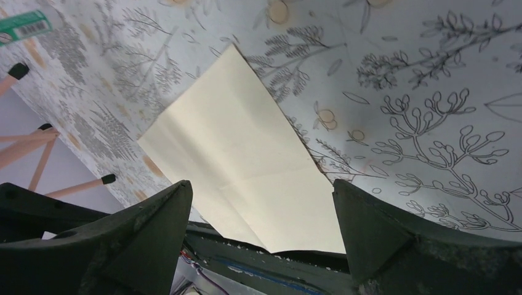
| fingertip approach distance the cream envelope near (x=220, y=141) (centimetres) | 7 |
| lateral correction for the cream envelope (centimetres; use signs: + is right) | -4 |
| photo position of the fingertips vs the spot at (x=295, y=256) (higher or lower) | higher |
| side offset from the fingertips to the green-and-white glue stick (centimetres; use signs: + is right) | -22 |
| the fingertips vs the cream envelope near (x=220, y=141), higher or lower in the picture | lower |
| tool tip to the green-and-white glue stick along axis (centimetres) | 16 |
